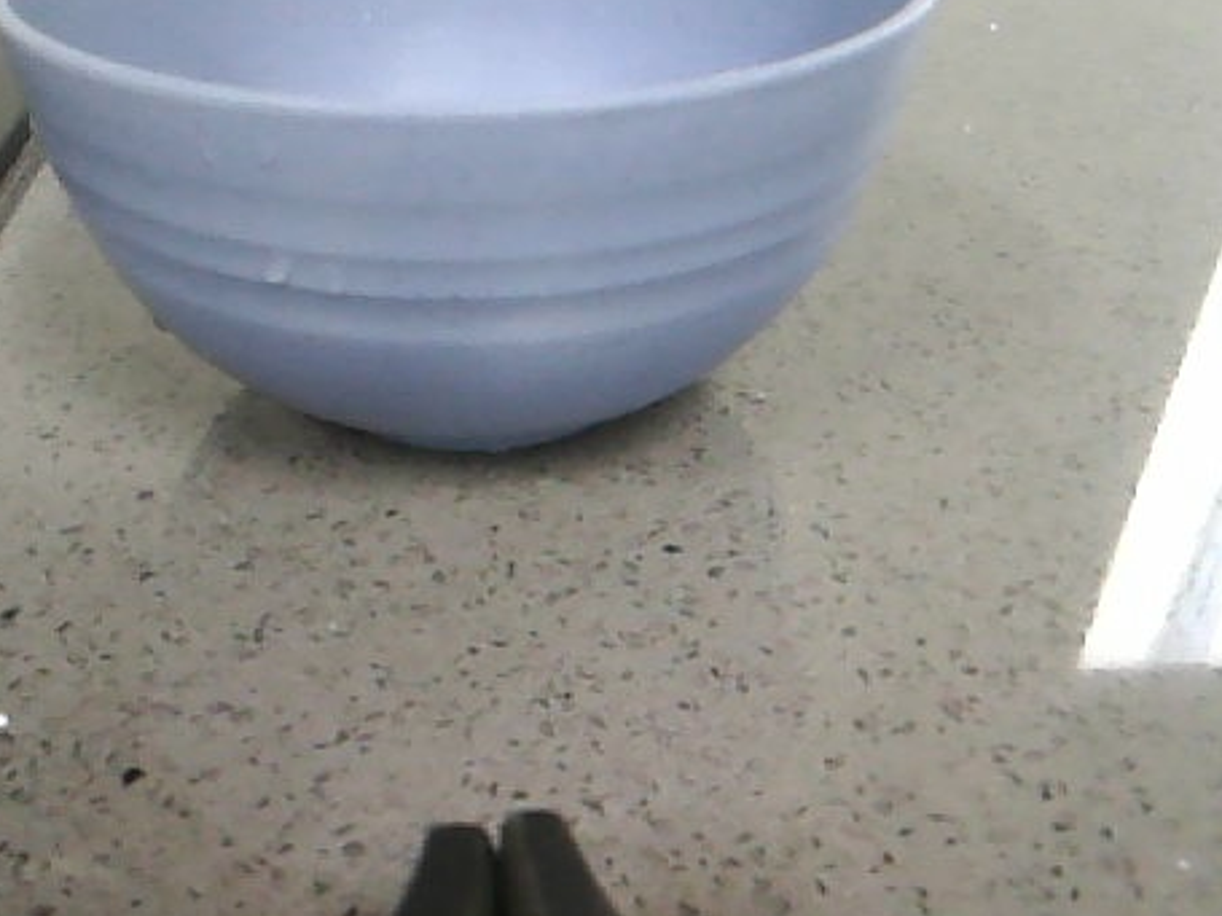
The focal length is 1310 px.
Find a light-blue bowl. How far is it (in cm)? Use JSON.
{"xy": [463, 194], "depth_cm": 17.0}
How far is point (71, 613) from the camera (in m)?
0.197
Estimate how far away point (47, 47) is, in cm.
17.4
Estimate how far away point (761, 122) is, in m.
0.171
